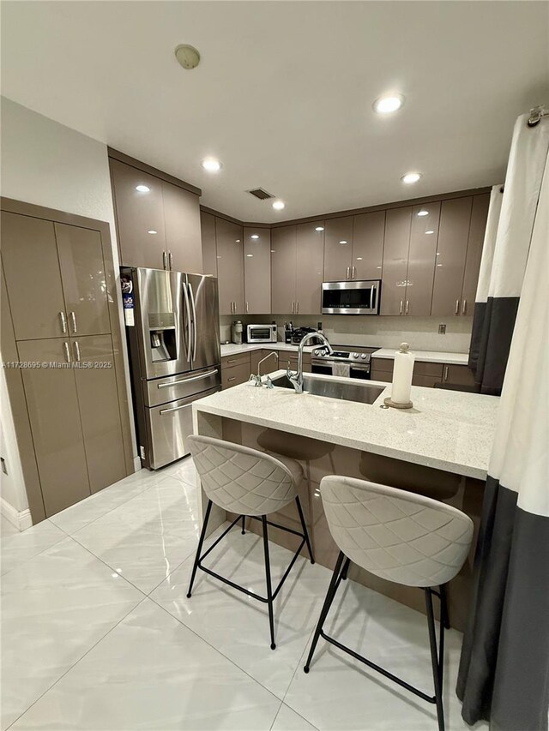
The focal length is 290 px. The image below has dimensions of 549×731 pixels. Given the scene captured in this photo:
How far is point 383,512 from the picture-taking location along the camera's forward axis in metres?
0.91

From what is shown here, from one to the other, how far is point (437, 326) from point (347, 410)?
2688 millimetres

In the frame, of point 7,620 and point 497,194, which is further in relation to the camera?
point 497,194

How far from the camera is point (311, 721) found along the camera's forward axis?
106 centimetres

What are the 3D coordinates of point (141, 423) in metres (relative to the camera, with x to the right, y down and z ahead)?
(-1.18, 0.51, 2.59)

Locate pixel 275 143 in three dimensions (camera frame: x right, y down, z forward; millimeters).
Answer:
(9, -1595, 2109)

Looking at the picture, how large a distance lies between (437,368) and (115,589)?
3.22m

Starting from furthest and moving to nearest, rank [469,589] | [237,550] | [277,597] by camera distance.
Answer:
[237,550] > [277,597] > [469,589]

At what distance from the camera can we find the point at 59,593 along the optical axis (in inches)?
60.9

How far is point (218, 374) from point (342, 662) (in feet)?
8.07

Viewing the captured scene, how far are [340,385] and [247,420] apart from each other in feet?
2.72

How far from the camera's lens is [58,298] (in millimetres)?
1988

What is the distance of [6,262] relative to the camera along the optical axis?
5.69 feet

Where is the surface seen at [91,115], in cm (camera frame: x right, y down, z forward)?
(-113, -154, 181)

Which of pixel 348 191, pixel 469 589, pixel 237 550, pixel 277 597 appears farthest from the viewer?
pixel 348 191

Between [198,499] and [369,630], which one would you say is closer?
[369,630]

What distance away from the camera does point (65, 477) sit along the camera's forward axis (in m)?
2.14

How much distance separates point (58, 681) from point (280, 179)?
346 cm

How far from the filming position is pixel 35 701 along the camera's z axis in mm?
1117

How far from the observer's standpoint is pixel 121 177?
2283mm

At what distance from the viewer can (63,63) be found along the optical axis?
1436 mm

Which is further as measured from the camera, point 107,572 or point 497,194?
point 497,194

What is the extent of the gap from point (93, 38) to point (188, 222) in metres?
1.58
